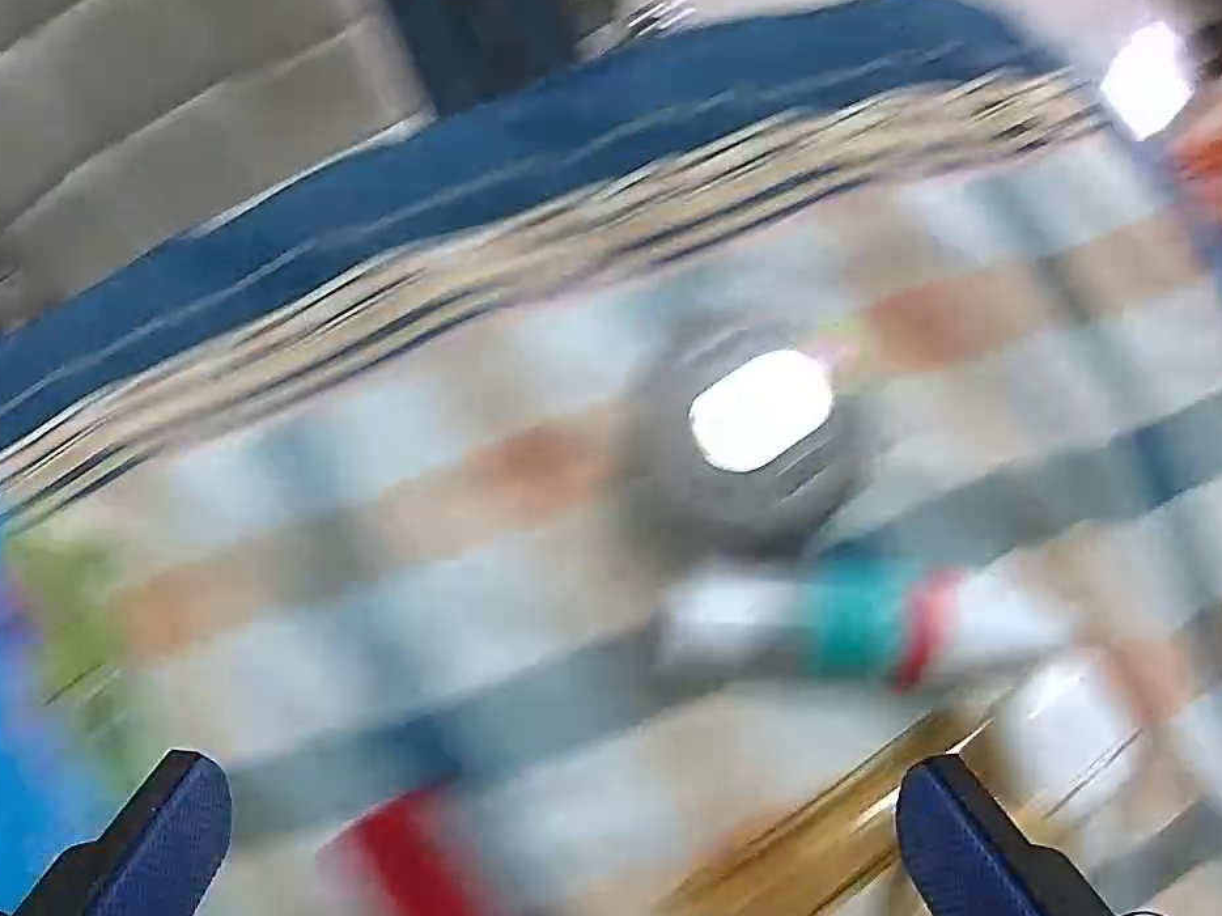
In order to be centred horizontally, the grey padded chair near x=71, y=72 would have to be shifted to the right.
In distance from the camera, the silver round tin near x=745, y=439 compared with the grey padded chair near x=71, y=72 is closer.
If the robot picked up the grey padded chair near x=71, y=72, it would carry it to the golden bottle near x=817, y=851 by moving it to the right in the frame.
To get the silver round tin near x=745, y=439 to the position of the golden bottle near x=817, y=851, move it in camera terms 30 millimetres to the right, 129 millimetres down and 12 millimetres forward.
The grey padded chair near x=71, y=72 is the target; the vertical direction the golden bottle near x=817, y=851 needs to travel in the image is up.
